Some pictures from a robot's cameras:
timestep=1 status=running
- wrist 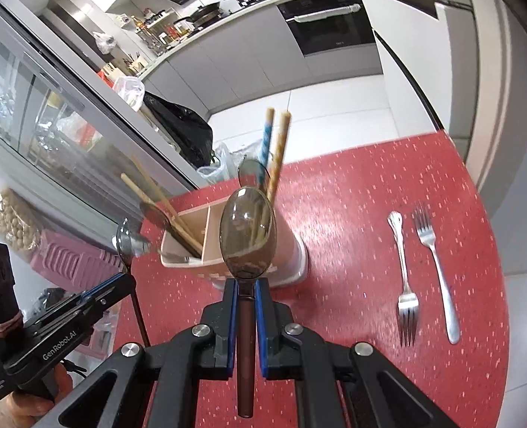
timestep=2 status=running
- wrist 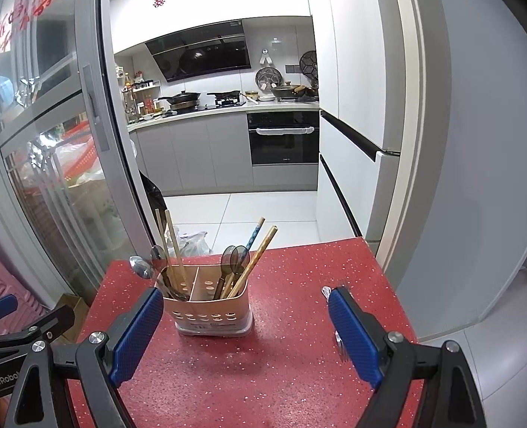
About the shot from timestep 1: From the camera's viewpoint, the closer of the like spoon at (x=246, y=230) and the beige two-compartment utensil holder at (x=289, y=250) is the like spoon.
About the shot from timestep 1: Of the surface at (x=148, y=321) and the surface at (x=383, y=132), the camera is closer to the surface at (x=148, y=321).
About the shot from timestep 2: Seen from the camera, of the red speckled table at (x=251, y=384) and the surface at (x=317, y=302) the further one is the surface at (x=317, y=302).
